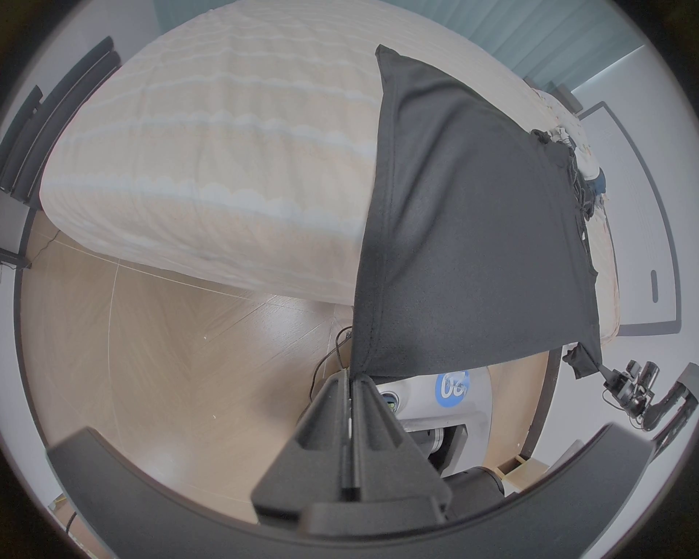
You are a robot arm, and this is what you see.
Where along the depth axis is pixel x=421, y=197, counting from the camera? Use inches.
about 6 inches

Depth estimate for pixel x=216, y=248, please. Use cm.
about 15 centimetres

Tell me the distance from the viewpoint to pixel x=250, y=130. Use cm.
about 12 centimetres

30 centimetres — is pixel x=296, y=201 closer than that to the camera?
yes

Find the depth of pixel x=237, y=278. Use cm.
about 24 centimetres

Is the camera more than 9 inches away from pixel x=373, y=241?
no

